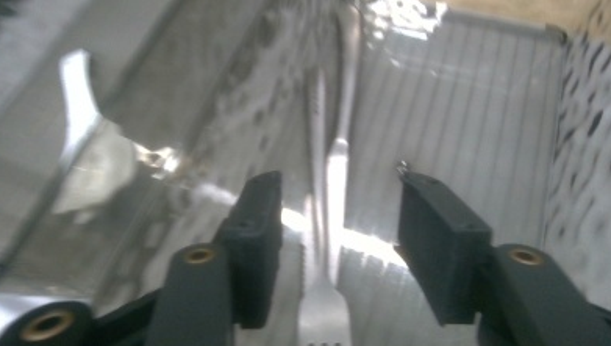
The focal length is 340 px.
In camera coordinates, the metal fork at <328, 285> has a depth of 16.5 cm.
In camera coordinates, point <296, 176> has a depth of 19.2 cm.
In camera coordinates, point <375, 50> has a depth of 22.2 cm.
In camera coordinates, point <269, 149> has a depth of 20.1 cm.
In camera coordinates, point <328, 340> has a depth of 15.0 cm.
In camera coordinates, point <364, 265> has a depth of 17.0 cm.
